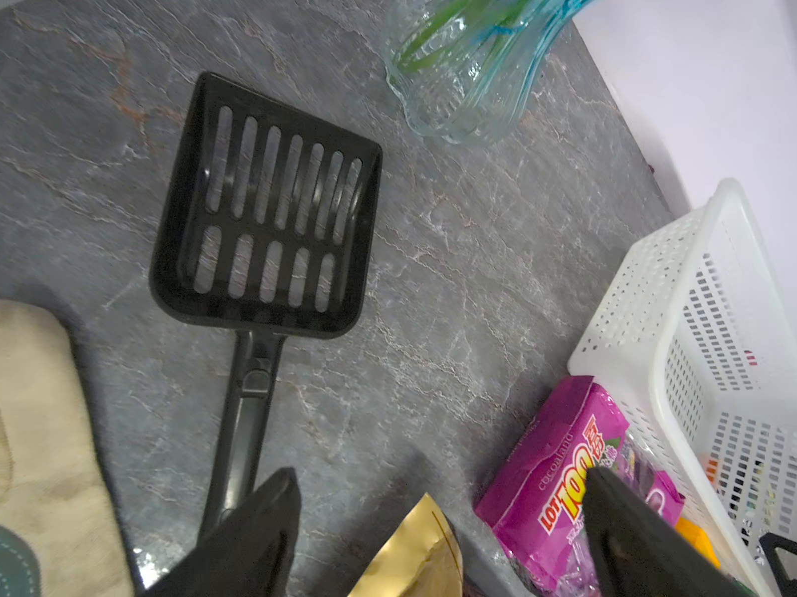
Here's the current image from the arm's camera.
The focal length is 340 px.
Q1. Should an alarm that triggers when the black slotted scoop at pixel x=262, y=245 is right of the gripper in the camera view stay silent?
A1. Yes.

Q2. Someone directly behind the camera, looking where it looks, wants to face the purple bag at pixel x=531, y=503. Should they turn left or right?
A2. Right.

